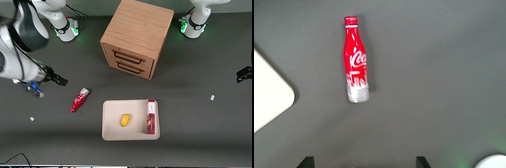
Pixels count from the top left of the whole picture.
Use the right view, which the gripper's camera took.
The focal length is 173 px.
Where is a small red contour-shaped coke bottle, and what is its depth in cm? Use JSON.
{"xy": [355, 60], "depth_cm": 37.0}
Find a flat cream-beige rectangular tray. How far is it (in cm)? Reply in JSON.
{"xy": [260, 100], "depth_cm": 43.0}
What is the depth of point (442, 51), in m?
0.43
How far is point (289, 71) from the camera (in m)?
0.41
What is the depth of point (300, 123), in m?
0.46
